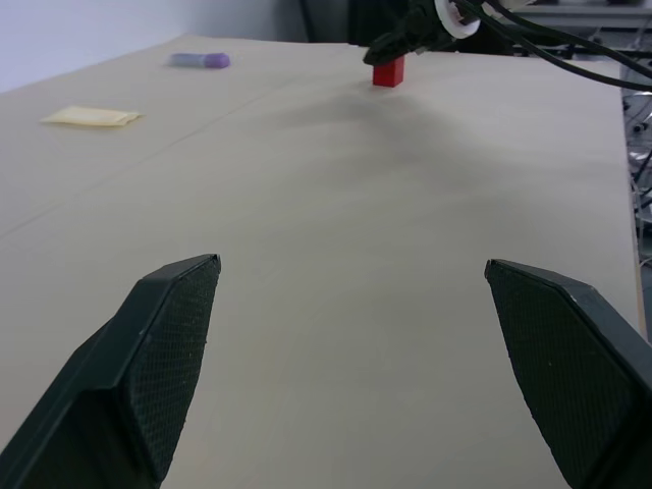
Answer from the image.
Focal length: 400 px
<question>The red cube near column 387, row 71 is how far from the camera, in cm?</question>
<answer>About 53.8 centimeters from the camera.</answer>
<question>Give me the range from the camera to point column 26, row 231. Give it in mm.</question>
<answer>The camera is 319 millimeters from point column 26, row 231.</answer>
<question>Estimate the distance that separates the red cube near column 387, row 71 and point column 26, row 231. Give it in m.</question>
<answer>I'd say 0.449 meters.</answer>
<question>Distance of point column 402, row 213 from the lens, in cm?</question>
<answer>Around 29.3 centimeters.</answer>
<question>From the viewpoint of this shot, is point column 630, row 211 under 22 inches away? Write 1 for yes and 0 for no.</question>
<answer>1</answer>
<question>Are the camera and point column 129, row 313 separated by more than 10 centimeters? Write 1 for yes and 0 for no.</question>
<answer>0</answer>
